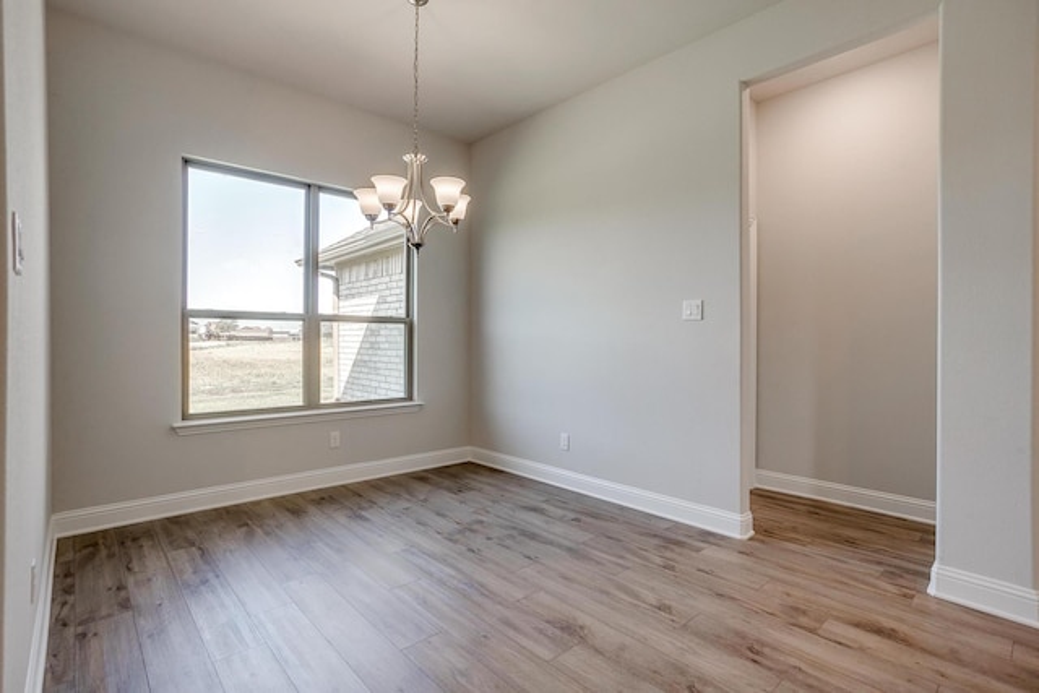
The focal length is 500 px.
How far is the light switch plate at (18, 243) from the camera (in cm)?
111.7
